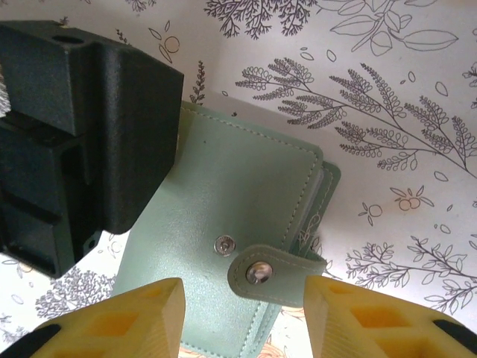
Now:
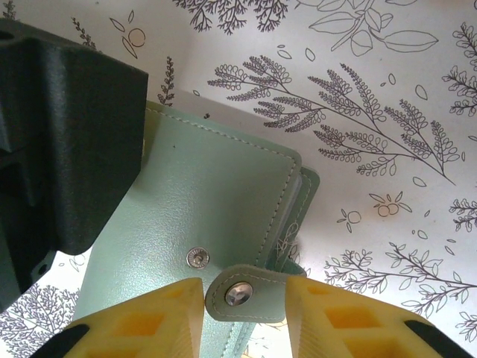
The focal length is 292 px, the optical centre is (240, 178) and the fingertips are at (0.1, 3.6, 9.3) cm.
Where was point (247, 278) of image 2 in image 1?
[267, 258]
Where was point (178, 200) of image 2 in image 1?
[207, 191]
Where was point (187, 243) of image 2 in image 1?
[215, 231]
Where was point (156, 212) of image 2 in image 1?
[187, 202]
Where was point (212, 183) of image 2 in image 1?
[238, 174]
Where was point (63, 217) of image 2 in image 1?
[110, 198]
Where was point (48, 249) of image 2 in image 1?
[96, 227]
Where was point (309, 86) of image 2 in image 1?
[331, 85]
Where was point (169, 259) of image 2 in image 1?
[198, 245]
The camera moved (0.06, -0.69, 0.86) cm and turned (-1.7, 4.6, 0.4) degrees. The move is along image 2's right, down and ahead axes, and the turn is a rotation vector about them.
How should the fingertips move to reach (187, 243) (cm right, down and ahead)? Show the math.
Same point in image 1: (215, 231)
Lens distortion: small
With the camera's turn undone = (215, 231) rotated by (1.7, -4.6, -0.4) degrees = (192, 223)
Shift in y = 223 - 243 = -20 px
Pixels from centre = 223 - 178 = 45 px
Depth = (focal length · move down - pixels from centre · move ahead) / shift = (292 · (-0.69) - 45 · 0.86) / (-20) = (-201.48 - 38.7) / (-20) = -240.18 / (-20) = 12.0 cm
Right of the camera = (x - centre x) · depth / focal length = (187 - 240) · 12.0 / 292 = -2.2 cm
Down from the camera = (y - centre y) · depth / focal length = (243 - 178) · 12.0 / 292 = 2.7 cm
From the fingertips = (right, down, depth) - fingertips = (-2.2, 2.7, 12.0) - (0.1, 3.6, 9.3) = (-2.3, -0.9, 2.7) cm
Between the fingers? no
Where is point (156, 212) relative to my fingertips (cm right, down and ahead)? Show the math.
Same point in image 1: (187, 202)
Lens distortion: small
With the camera's turn undone = (187, 202) rotated by (1.7, -4.6, -0.4) degrees = (163, 194)
Shift in y = 194 - 212 = -18 px
Pixels from centre = 194 - 178 = 16 px
Depth = (focal length · move down - pixels from centre · move ahead) / shift = (292 · (-0.69) - 16 · 0.86) / (-18) = (-201.48 - 13.76) / (-18) = -215.24 / (-18) = 12.0 cm
Right of the camera = (x - centre x) · depth / focal length = (156 - 240) · 12.0 / 292 = -3.5 cm
Down from the camera = (y - centre y) · depth / focal length = (212 - 178) · 12.0 / 292 = 1.4 cm
From the fingertips = (right, down, depth) - fingertips = (-3.5, 1.4, 12.0) - (0.1, 3.6, 9.3) = (-3.6, -2.2, 2.7) cm
Between the fingers? no
